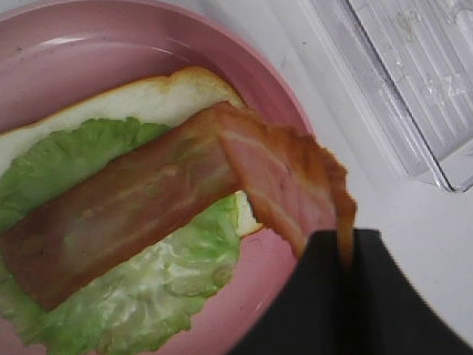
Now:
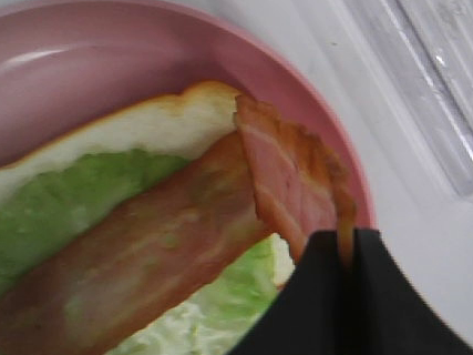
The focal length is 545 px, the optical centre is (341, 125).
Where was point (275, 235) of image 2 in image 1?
[239, 194]
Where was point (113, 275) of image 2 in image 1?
[105, 215]
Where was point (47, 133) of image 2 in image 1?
[59, 104]
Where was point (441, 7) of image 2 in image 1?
[398, 15]
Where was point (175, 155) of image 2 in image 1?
[160, 123]
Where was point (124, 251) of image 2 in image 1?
[115, 196]
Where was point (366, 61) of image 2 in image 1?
[329, 58]
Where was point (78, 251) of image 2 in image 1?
[78, 193]
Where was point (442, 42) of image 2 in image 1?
[399, 45]
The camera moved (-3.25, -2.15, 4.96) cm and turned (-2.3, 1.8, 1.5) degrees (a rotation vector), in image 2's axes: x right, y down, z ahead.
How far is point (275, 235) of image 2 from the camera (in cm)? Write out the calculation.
Same point in image 1: (239, 194)
Lens distortion: small
Without the rotation = (239, 194) rotated by (2.3, -1.8, -1.5) degrees = (223, 175)
Disparity in y = 175 - 235 = -60 px
Pixels from centre = 175 - 125 = 50 px
Depth = (focal length × move down - pixels from centre × move ahead) / disparity = (545 × (-2.15) - 50 × 4.96) / (-60) = (-1171.75 - 248) / (-60) = -1419.75 / (-60) = 23.7 cm
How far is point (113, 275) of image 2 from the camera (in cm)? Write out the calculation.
Same point in image 1: (105, 215)
Lens distortion: small
Without the rotation = (105, 215) rotated by (2.3, -1.8, -1.5) degrees = (88, 200)
Disparity in y = 200 - 275 = -75 px
Pixels from centre = 200 - 125 = 75 px
Depth = (focal length × move down - pixels from centre × move ahead) / disparity = (545 × (-2.15) - 75 × 4.96) / (-75) = (-1171.75 - 372) / (-75) = -1543.75 / (-75) = 20.6 cm
